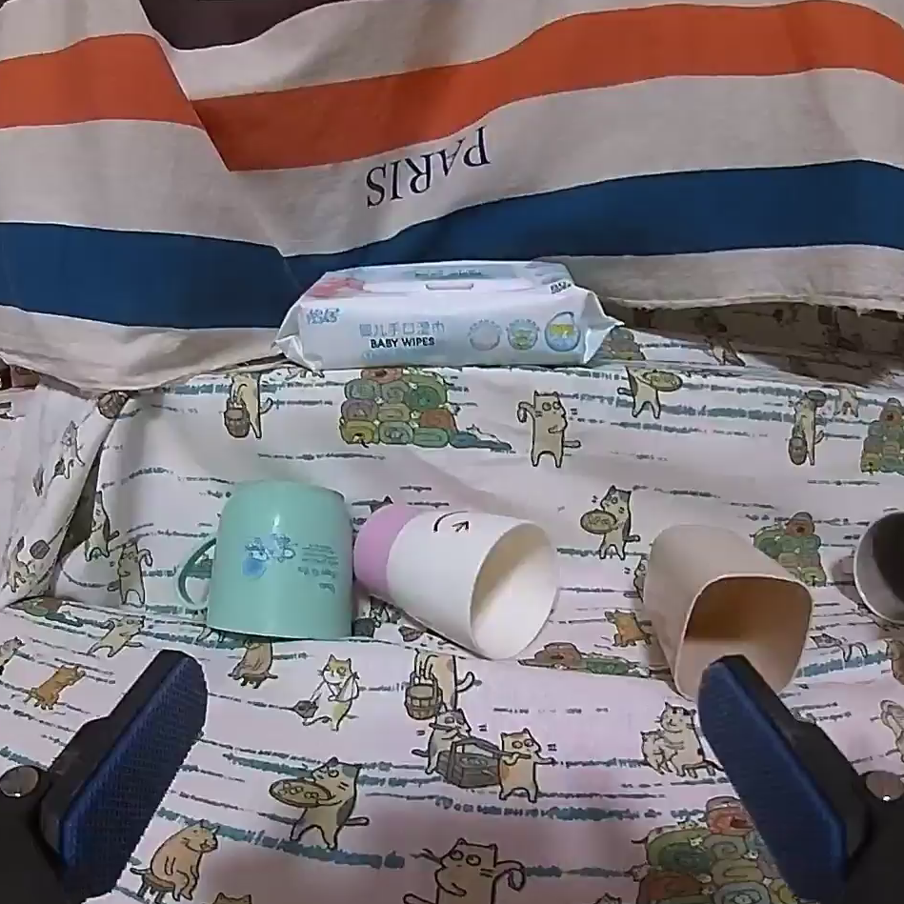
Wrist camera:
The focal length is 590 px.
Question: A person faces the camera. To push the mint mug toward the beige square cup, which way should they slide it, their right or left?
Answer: left

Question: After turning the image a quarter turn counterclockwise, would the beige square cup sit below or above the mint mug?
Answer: above

